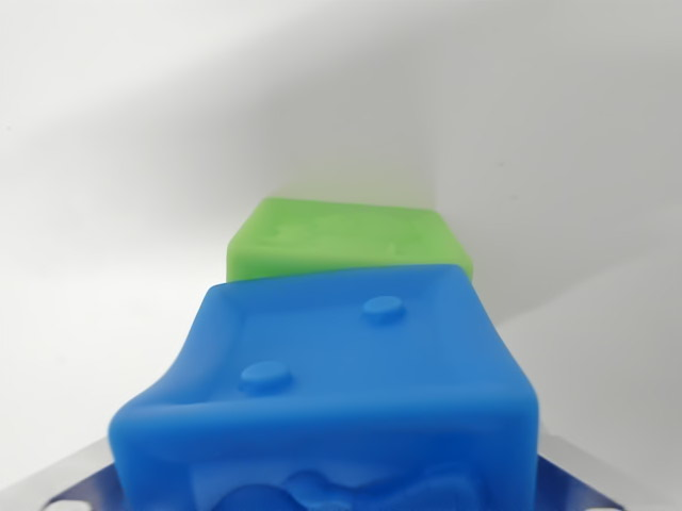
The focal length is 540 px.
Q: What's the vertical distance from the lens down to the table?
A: 16.0 cm
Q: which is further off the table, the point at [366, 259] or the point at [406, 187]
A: the point at [366, 259]
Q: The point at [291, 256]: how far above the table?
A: 5.1 cm
